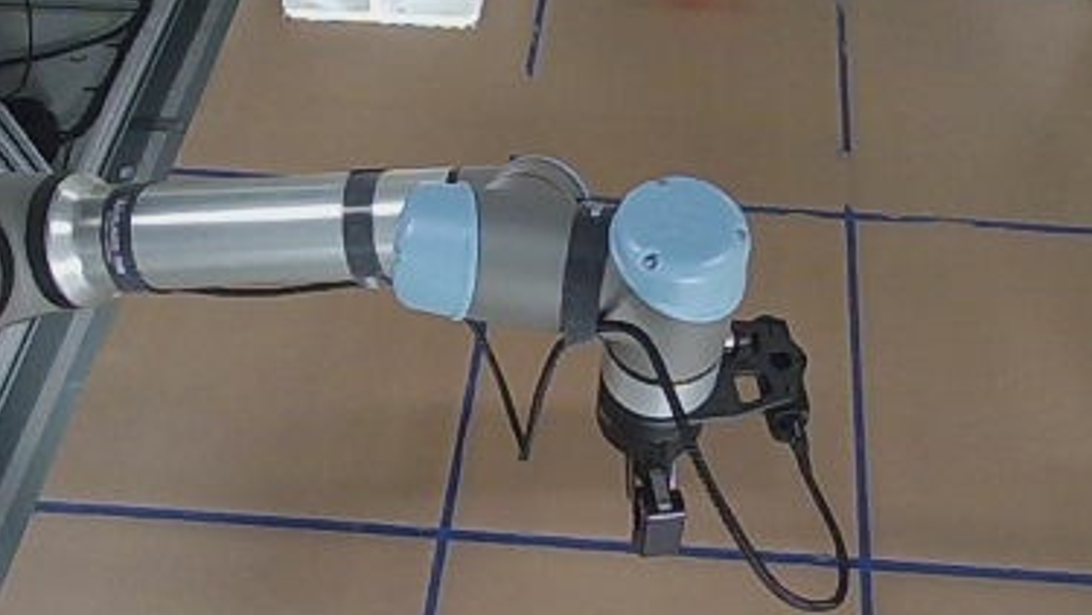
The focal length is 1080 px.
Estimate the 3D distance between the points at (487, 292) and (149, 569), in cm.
63.1
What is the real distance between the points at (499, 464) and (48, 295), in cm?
46.4
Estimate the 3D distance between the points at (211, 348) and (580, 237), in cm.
71.1
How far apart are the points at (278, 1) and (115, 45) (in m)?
1.215
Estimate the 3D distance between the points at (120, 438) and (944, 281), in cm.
87.7
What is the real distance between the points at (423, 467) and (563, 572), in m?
0.176
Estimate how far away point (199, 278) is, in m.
0.729
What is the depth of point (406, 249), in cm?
58.5
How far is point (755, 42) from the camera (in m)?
1.397
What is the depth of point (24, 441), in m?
1.996
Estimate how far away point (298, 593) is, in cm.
99.0
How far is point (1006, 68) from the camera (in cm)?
137.3
